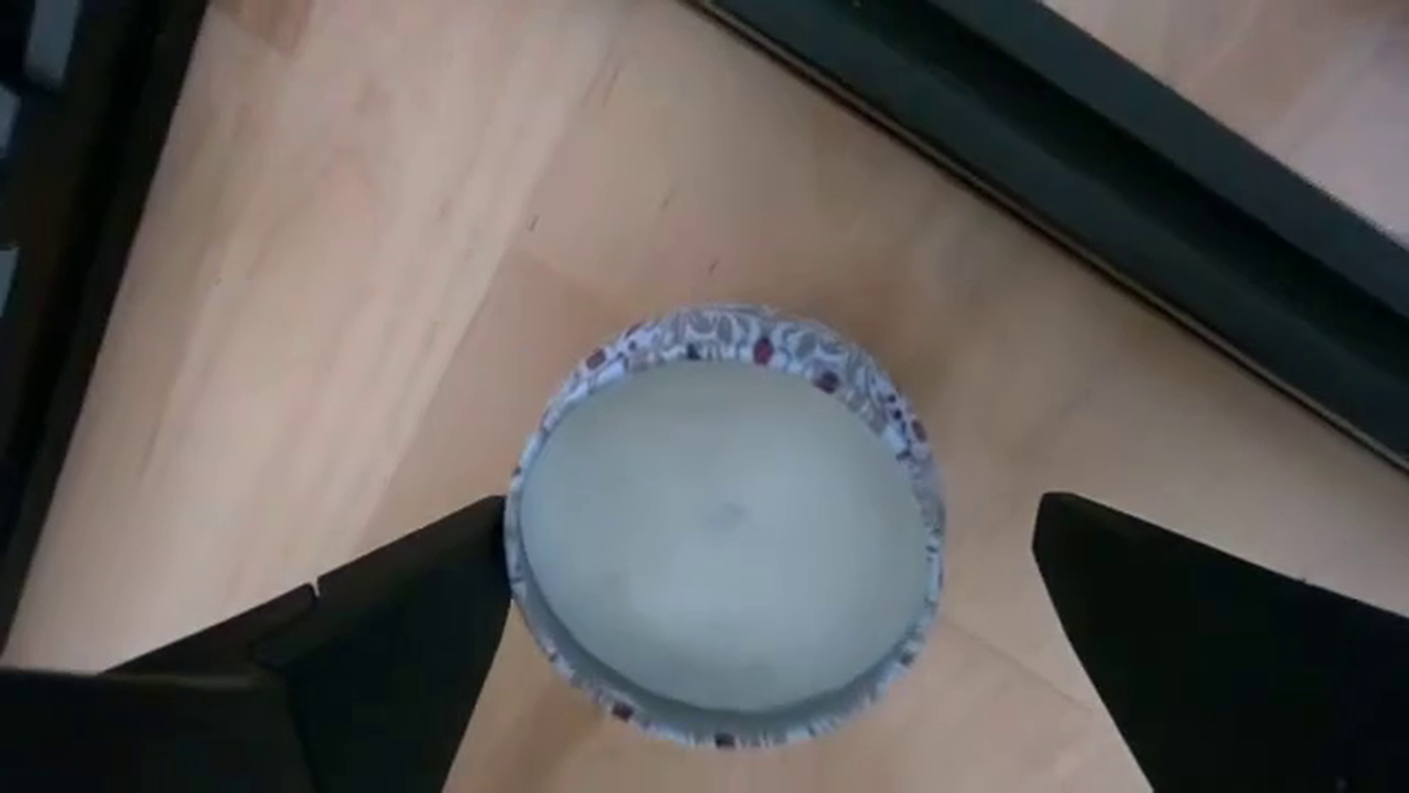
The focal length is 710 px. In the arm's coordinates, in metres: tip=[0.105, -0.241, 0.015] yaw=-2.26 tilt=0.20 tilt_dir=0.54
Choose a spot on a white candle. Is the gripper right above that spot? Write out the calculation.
White candle: pixel (725, 540)
Spot straight below the gripper: (775, 521)
Error right in the picture ≈ -0.006 m
Error up in the picture ≈ 0.003 m
Picture right, in the arm's axes = (cos(yaw), sin(yaw)) = (cos(-2.26), sin(-2.26)) = (-0.636, -0.772)
Picture up, in the arm's axes = (-sin(yaw), cos(yaw)) = (0.772, -0.636)
Move = error right · picture right + error up · picture up = -0.006 · (-0.636, -0.772) + 0.003 · (0.772, -0.636) = (0.006, 0.003) m
Target = tip + move = (0.105, -0.241) + (0.006, 0.003) = (0.111, -0.238) m
Length of the move = √(0.006² + 0.003²) = 0.007 m
Lined up (within 0.02 m)? 0.007 < 0.02, so yes
